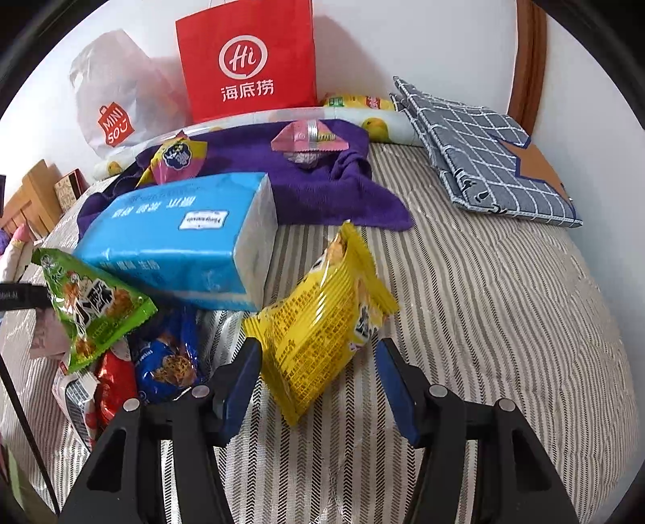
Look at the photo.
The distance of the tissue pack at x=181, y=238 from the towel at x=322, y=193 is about 11.1 centimetres.
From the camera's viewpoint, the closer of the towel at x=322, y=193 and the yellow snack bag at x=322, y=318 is the yellow snack bag.
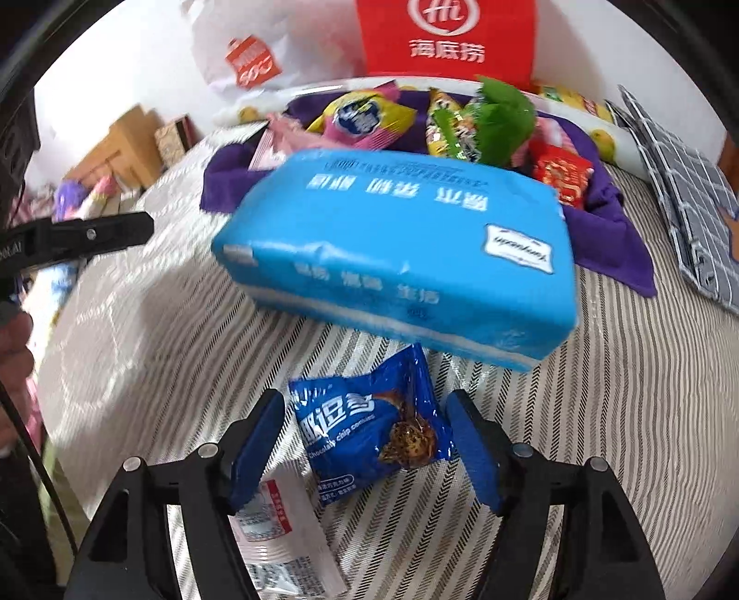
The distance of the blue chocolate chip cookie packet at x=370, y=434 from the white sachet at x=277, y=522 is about 5.3 centimetres.
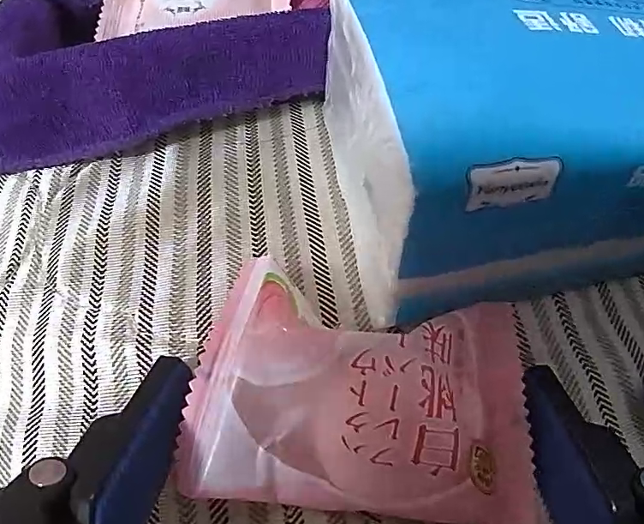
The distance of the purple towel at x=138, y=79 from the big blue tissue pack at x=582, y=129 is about 12.7 centimetres.
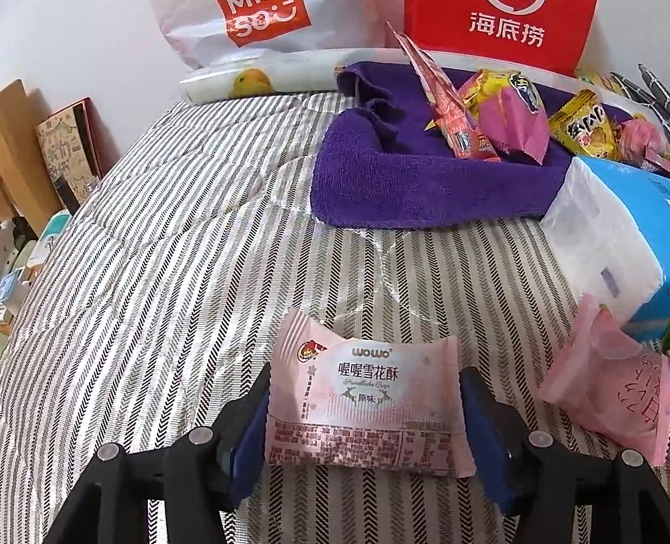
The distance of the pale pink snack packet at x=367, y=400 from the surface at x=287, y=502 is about 4.6 centimetres.
